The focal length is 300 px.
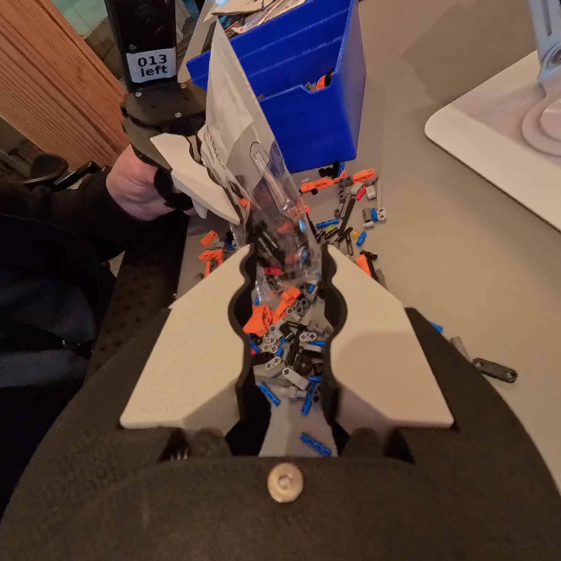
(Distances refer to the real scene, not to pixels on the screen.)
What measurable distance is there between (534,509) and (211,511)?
53 mm

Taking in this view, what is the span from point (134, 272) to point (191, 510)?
1.261 ft

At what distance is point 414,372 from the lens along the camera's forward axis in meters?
0.072

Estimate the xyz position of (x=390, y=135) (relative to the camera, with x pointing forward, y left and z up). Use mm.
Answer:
(337, -125, 165)

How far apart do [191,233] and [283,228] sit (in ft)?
0.917

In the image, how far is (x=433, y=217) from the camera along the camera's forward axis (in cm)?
26.1

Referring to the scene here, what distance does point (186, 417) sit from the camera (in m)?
0.064

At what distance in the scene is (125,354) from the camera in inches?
3.08

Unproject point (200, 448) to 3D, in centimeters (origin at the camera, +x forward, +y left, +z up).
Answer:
(5.9, 1.5, -3.2)

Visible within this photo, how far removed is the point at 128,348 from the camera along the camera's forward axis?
0.080 metres

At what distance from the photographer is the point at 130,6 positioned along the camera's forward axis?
200mm

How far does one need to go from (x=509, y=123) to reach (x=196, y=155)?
0.945 ft

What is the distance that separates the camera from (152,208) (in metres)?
0.346

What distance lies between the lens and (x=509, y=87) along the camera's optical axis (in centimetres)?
29.0

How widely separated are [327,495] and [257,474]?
1.2 cm

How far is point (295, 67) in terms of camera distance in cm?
44.2

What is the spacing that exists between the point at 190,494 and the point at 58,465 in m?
0.027

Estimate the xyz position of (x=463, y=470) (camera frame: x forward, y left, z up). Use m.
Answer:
(0.055, -0.033, -0.035)
